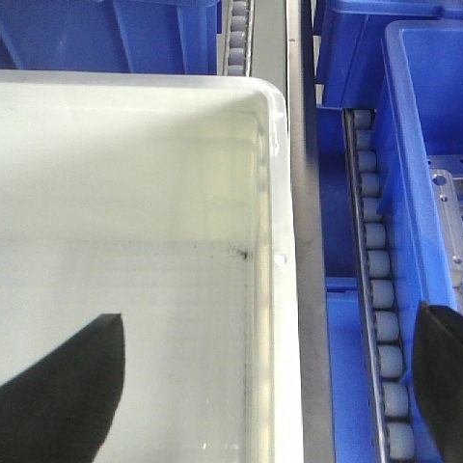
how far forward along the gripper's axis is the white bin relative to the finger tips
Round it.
about 12 inches
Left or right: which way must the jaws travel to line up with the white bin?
left
